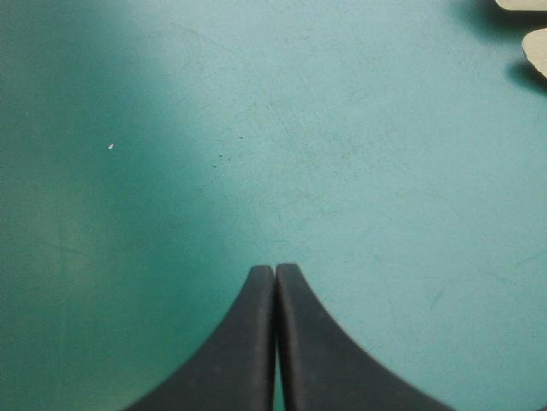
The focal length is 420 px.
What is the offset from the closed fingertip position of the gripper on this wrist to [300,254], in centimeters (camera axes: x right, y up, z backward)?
(2.7, -3.4, -27.1)

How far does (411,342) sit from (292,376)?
1.051ft

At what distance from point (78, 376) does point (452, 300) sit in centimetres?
32.7

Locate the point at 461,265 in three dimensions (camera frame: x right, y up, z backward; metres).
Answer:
(0.168, -0.071, -0.374)

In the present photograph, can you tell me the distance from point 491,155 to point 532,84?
0.10m

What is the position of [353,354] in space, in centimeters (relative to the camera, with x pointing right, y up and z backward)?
(1.4, -2.9, -7.3)

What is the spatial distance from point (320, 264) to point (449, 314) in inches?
4.49

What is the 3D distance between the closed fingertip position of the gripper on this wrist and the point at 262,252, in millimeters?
278

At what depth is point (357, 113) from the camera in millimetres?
448

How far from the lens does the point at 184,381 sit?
66 mm

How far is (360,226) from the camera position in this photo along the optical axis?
39.7 centimetres

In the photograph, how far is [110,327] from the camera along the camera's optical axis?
38.2 cm

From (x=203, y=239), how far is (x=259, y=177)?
0.08 meters

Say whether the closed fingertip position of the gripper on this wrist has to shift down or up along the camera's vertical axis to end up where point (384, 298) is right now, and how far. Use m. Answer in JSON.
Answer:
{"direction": "down", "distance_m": 0.067}

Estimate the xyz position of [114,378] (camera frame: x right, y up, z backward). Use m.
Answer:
(-0.132, -0.165, -0.365)

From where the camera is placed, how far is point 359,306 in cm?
36.7

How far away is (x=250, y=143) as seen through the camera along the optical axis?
0.45 meters

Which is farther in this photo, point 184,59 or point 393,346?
point 184,59

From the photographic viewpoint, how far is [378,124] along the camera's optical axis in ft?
1.45

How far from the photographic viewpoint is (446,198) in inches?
15.75

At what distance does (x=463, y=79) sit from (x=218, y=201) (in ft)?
0.95

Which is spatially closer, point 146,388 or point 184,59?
point 146,388

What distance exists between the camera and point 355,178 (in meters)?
0.42

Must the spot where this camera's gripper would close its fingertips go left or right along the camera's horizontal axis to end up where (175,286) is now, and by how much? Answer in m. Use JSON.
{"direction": "left", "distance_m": 0.089}
